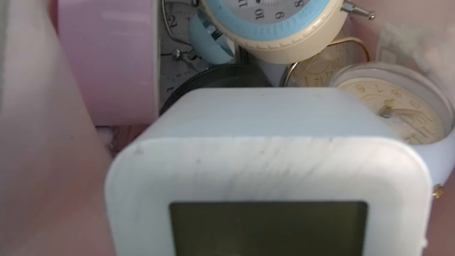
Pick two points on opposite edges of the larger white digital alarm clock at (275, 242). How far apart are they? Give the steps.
Actual span ~ 6.7 cm
Endpoints: (114, 242), (424, 242)
Span in pixels = 424 - 114 = 310 px
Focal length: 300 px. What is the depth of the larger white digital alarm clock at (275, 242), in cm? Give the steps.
Distance from the camera = focal length * actual span / span in pixels = 300 * 6.7 / 310 = 6.5 cm
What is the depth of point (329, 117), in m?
0.072
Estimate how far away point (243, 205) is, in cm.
6.4
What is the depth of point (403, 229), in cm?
6.4
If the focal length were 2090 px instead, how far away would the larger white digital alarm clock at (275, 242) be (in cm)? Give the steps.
Distance from the camera = focal length * actual span / span in pixels = 2090 * 6.7 / 310 = 45.2 cm
